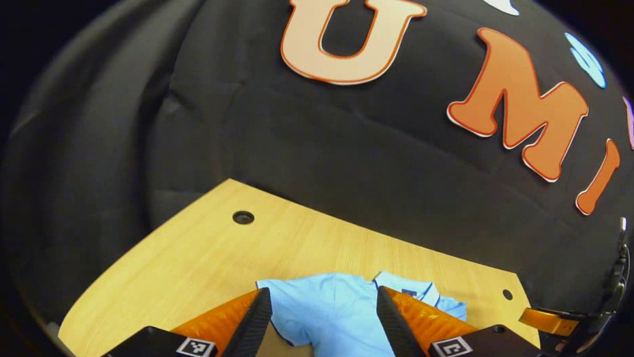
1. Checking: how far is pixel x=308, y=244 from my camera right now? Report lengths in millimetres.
487 mm
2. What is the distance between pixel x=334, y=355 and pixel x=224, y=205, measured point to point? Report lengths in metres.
0.487 m
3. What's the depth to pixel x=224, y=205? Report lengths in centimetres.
55.6 cm
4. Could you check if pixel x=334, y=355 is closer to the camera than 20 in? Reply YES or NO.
YES
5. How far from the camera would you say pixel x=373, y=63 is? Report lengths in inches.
15.9 in
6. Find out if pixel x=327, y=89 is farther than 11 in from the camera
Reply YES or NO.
YES
